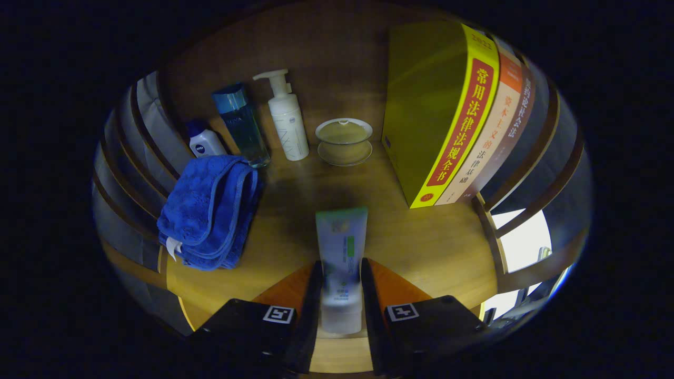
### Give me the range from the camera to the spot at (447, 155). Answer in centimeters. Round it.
That's 14 centimeters.

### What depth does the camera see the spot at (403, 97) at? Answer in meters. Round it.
Approximately 0.17 meters.

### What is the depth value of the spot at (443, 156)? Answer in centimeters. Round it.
Somewhere near 14 centimeters.

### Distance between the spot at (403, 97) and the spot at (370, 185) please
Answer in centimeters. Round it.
It comes to 15 centimeters.

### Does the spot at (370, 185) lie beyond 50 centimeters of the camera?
No.

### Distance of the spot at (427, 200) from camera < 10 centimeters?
No.

